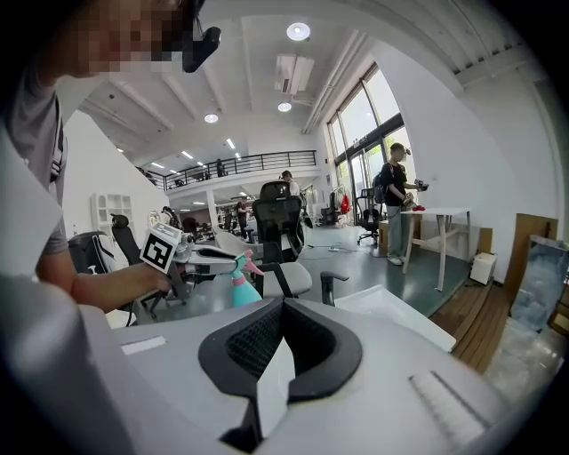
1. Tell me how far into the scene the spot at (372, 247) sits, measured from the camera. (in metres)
2.361
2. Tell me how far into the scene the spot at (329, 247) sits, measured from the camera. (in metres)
2.769
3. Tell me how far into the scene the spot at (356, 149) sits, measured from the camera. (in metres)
3.631
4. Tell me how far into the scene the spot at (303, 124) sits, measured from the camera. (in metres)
5.584
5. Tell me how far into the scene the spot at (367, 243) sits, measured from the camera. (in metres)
2.641
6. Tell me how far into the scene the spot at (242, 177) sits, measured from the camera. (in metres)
5.482
